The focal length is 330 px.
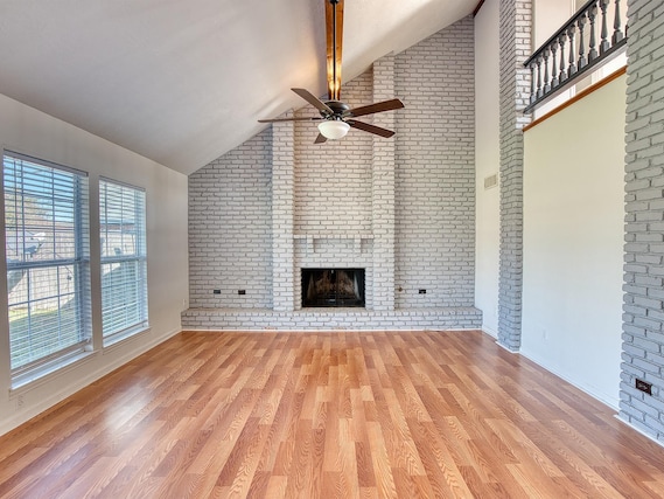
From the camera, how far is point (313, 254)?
5.61 m

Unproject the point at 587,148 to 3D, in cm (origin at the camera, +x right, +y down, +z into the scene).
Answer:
(232, -91, 301)

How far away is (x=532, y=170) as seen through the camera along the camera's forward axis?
385cm

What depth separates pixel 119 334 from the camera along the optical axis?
3875 mm

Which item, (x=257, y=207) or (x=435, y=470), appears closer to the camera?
(x=435, y=470)

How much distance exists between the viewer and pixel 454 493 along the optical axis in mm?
1822

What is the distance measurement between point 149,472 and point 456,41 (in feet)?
22.0

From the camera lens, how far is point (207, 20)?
2.72m

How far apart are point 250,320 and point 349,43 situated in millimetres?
4219

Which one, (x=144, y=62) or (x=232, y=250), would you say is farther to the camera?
(x=232, y=250)

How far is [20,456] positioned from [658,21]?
5.14 metres

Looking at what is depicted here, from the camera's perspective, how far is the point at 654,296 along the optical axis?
2.28 meters

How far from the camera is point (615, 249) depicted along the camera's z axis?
8.97ft

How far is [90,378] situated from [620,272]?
4885mm

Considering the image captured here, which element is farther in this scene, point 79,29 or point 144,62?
point 144,62

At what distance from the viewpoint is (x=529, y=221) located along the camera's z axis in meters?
3.93

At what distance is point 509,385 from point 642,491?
4.57 ft

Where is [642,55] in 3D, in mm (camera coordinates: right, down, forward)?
(2218, -1384, 2362)

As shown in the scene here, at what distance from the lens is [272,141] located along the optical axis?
5465 millimetres

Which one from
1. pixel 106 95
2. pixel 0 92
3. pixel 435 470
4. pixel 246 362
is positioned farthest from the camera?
pixel 246 362

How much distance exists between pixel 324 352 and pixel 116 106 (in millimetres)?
3415

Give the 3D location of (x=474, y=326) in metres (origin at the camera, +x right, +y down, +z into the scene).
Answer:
(2.24, 1.21, 5.23)

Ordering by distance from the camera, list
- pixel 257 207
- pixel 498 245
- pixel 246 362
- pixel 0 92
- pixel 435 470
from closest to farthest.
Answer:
pixel 435 470
pixel 0 92
pixel 246 362
pixel 498 245
pixel 257 207
